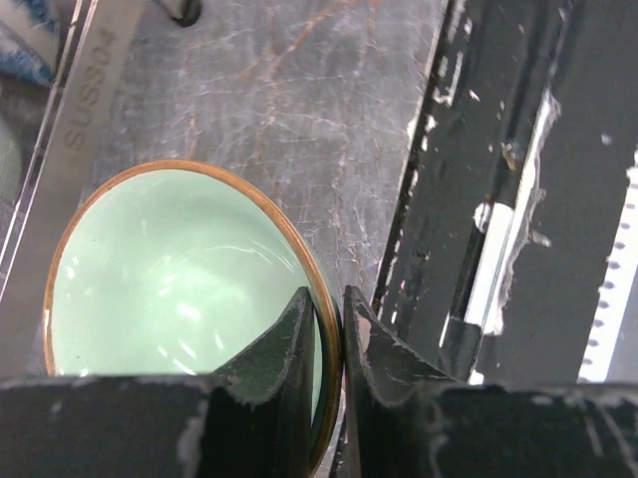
Q1. How far from the camera would you say point <441, 357> is? (in millimeters)
A1. ~245 mm.

Q2. How far back from the lens is point <397, 41>? (in millimeters)
A2. ~255 mm.

Q3. How far is point <514, 117> from point <397, 41>? (in millimeters)
A3. ~82 mm.

Q4. Point <557, 63> closer than 120 mm to the lens?
A4. No.

Q5. How far is point <409, 55> from point <203, 176>? (in millimeters)
A5. ~172 mm.

Q6. Which is nearer in depth, point <203, 176> or point <422, 75>?
A6. Point <203, 176>.

Q7. Depth estimate for point <409, 55>, please. (in millimeters)
A7. ~253 mm.

Q8. What depth would a depth sensor at the camera report for point <514, 117>? (in millimeters)
A8. ~238 mm.

